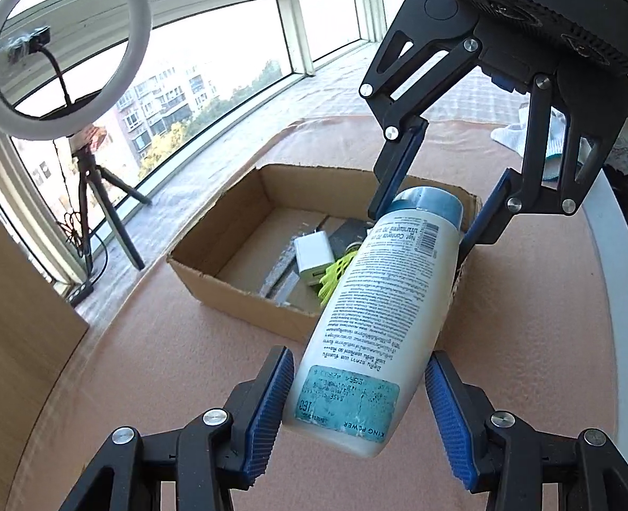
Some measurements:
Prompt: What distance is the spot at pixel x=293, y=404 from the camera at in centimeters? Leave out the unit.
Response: 9.5

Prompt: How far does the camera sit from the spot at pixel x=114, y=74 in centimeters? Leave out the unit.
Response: 32.4

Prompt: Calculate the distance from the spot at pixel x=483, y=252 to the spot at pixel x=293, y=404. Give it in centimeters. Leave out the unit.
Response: 26.9

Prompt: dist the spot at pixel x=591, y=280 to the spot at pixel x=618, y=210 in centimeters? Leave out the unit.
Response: 16.0

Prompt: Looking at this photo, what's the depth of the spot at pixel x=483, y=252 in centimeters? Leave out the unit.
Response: 29.3

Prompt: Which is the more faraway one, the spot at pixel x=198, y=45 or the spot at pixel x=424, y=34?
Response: spot at pixel x=198, y=45

